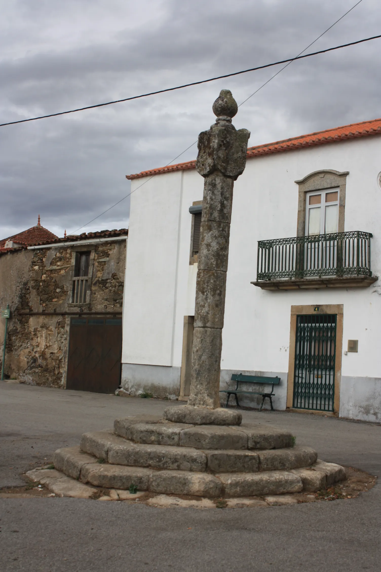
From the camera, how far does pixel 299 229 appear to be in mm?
14477

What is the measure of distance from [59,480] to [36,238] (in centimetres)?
2551

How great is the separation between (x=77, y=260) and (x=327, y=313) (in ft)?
30.1

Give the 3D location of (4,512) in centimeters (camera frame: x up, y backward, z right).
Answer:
(-175, -464, -143)

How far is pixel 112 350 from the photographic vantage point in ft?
59.7

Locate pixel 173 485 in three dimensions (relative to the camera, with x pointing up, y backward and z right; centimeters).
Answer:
(-173, -521, -14)

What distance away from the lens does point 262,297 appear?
15.1 meters

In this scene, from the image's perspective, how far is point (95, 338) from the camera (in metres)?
18.7

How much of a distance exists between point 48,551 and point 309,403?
10.9 m

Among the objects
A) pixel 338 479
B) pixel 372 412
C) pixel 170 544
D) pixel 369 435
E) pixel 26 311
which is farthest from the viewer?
pixel 26 311

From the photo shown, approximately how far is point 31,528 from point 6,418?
6184mm

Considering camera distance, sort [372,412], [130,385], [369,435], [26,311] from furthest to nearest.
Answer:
[26,311]
[130,385]
[372,412]
[369,435]

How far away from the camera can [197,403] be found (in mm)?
6621

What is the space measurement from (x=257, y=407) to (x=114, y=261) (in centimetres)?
671

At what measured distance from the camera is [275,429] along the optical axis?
6445 mm

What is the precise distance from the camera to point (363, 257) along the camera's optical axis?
13125 mm

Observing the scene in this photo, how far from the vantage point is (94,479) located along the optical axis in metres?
5.36

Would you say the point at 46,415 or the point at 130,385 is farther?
the point at 130,385

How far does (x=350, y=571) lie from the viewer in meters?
3.65

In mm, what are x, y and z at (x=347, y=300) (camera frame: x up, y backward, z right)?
(-329, -13562, 3536)

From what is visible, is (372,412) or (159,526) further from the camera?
(372,412)

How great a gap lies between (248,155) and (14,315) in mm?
10676
